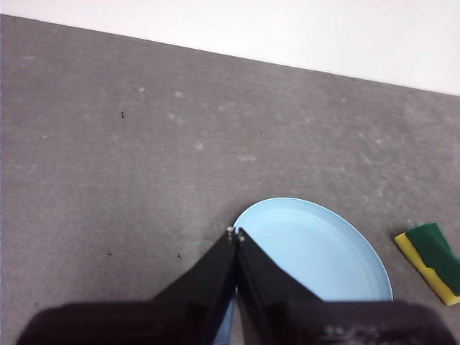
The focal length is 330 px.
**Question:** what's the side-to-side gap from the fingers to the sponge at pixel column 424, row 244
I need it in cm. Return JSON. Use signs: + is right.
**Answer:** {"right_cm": 25.0}

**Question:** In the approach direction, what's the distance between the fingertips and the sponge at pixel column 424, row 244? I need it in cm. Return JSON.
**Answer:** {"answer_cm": 25.9}

